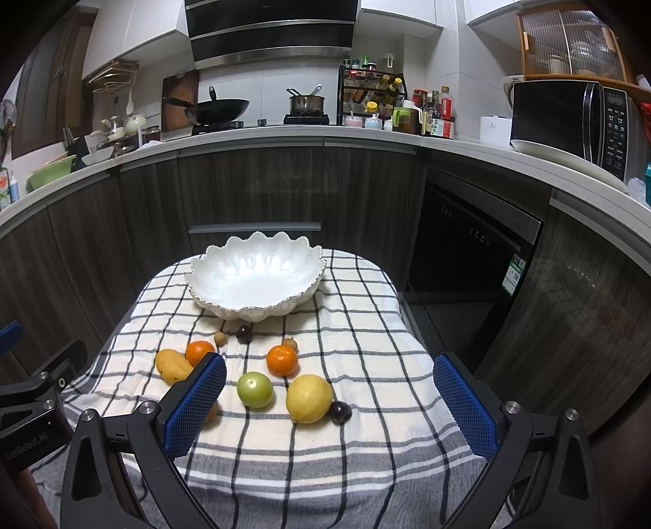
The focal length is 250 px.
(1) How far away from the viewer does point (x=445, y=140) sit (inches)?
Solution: Approx. 24.8 inches
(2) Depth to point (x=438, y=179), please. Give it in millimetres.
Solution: Approx. 774 millimetres
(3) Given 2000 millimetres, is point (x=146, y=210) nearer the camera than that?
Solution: Yes
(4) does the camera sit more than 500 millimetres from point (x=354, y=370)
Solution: No
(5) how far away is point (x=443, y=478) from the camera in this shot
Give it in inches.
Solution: Approx. 7.5 inches
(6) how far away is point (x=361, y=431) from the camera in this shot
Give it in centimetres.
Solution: Approx. 27.1 centimetres
